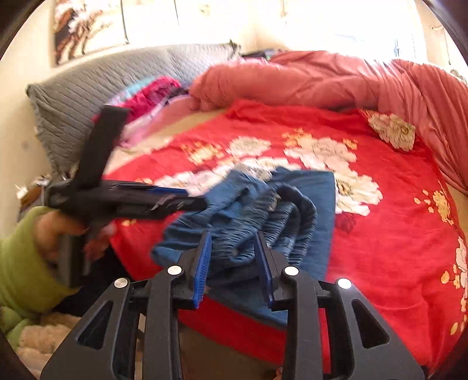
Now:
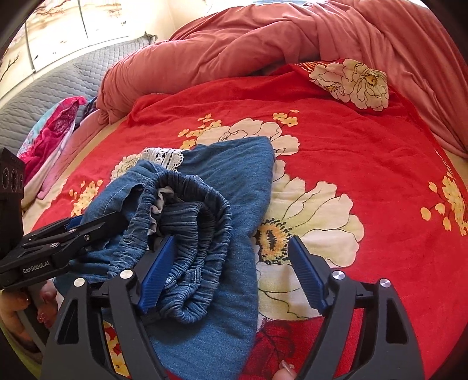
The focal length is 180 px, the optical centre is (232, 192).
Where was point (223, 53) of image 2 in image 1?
[315, 88]
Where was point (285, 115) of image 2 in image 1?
[350, 142]
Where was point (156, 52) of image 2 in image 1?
[263, 70]
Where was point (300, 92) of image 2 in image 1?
[361, 130]
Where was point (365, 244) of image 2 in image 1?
[382, 201]
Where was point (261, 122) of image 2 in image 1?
[336, 142]
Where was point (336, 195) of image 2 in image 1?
[371, 182]
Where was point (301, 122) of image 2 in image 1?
[359, 148]
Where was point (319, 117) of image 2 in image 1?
[369, 147]
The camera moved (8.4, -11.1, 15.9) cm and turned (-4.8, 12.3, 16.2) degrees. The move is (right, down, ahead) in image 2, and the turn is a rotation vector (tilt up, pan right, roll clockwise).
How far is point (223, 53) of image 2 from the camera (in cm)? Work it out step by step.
Match in image 1: (315, 88)
Lens distortion: too large to triangulate
Depth ≈ 35.3 cm
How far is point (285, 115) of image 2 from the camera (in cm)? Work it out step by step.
Match in image 1: (350, 142)
Lens distortion: too large to triangulate
Depth ≈ 27.0 cm
